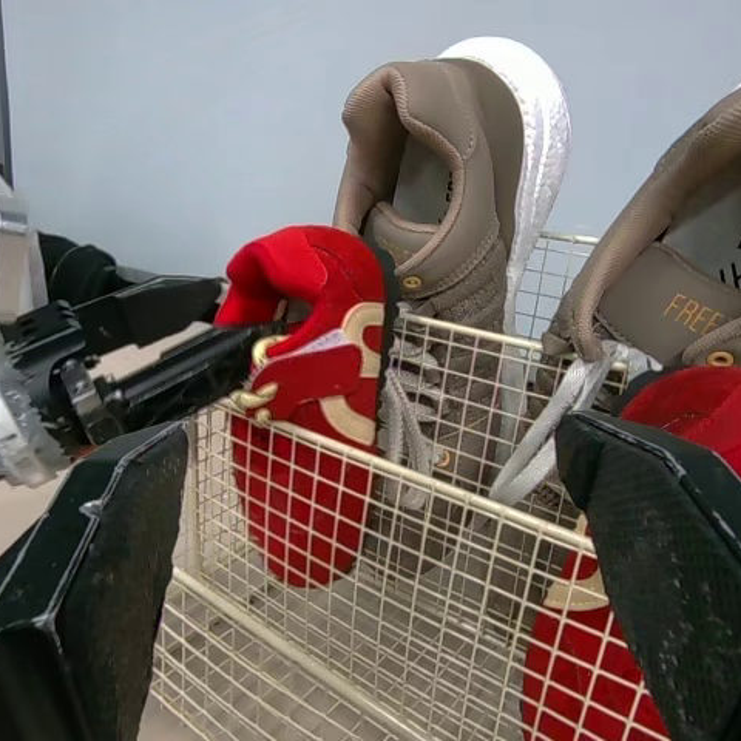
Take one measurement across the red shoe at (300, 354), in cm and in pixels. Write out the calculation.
Actual size ~ 15.1 cm
Edges: (269, 566), (319, 227)
Size in pixels = sqrt((319 - 269)**2 + (566 - 227)**2) = 343 px
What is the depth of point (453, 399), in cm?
28.0
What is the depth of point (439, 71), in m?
0.248
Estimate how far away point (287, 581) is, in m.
0.276
